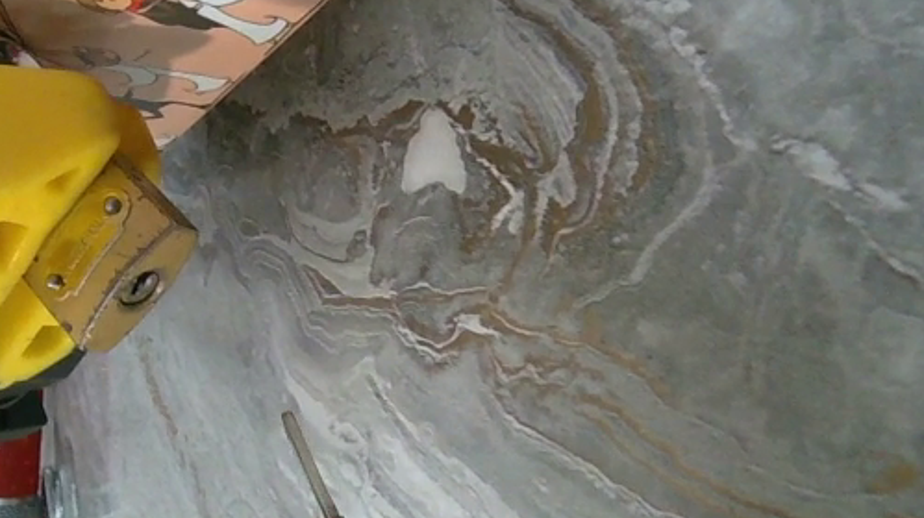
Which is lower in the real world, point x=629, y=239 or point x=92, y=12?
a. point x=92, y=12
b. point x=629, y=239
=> b
